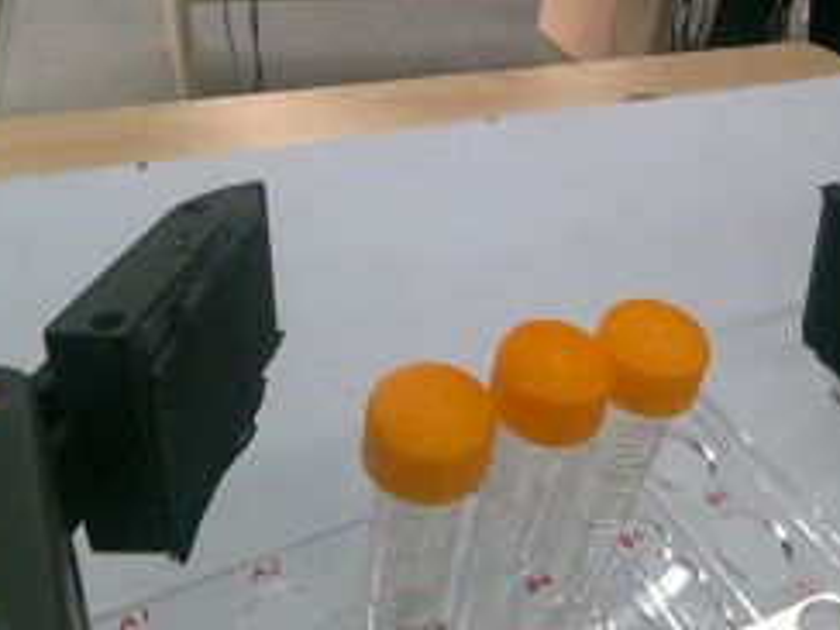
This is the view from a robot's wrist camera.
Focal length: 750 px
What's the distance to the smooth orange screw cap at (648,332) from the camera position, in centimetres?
around 14 cm
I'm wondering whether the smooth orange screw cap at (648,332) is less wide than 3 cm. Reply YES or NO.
YES
